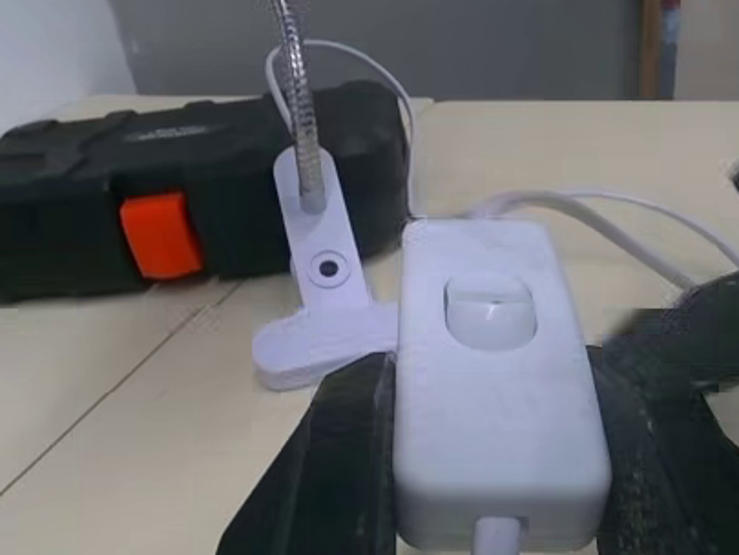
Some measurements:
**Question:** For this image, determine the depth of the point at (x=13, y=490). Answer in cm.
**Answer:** 26.8 centimeters

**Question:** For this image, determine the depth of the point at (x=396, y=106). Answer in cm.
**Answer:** 40.7 centimeters

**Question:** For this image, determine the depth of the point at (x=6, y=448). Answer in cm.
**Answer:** 28.9 centimeters

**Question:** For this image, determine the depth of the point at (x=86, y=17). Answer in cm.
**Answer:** 81.5 centimeters

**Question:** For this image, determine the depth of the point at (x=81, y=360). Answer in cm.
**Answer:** 33.5 centimeters

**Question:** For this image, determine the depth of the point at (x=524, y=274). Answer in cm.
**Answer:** 10.1 centimeters

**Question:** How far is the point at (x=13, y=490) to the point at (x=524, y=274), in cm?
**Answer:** 23.9 centimeters

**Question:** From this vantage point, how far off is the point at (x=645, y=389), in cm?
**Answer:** 7.8 centimeters

